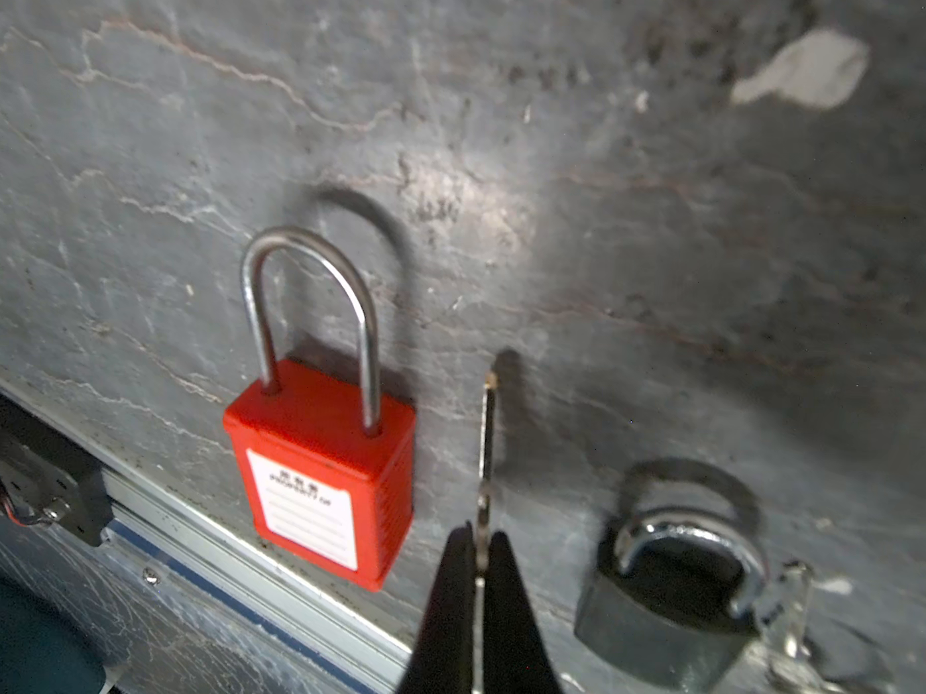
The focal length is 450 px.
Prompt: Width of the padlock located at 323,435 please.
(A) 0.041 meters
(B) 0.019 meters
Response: A

